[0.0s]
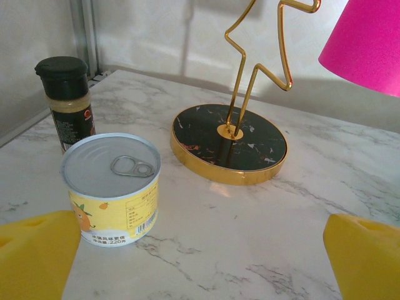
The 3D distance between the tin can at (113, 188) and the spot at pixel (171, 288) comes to 8.7 centimeters.
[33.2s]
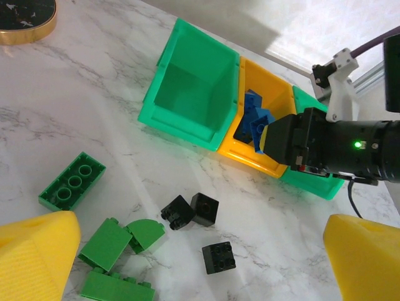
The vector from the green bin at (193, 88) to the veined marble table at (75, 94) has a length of 19.8 centimeters.
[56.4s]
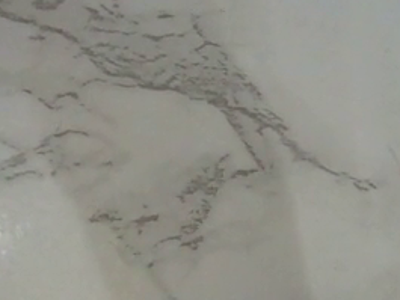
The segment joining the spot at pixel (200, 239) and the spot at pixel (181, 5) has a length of 4.6 centimeters.
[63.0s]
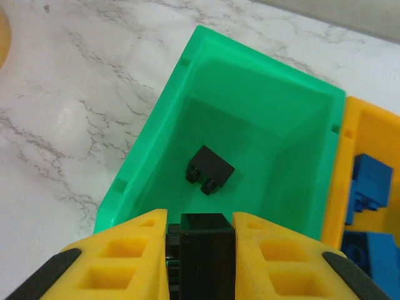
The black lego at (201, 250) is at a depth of 7.6 centimeters.
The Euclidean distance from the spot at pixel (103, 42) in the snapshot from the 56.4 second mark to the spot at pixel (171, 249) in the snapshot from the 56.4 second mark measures 4.2 centimeters.
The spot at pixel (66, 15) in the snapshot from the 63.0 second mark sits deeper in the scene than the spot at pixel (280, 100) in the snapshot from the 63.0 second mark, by 5.1 centimeters.
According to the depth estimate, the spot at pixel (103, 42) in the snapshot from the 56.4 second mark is 11.9 centimeters from the camera.
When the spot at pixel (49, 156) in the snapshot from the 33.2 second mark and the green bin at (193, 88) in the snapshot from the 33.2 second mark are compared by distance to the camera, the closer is the spot at pixel (49, 156) in the snapshot from the 33.2 second mark.
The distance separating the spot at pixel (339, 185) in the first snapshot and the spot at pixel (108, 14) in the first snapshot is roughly 47.3 centimeters.
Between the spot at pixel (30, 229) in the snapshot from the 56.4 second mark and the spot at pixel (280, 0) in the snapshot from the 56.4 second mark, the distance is 6.4 centimeters.
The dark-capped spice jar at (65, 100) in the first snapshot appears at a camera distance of 21.9 centimeters.
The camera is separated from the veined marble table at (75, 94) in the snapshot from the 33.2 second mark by 32.5 centimeters.
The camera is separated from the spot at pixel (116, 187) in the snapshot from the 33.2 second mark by 29.3 centimeters.
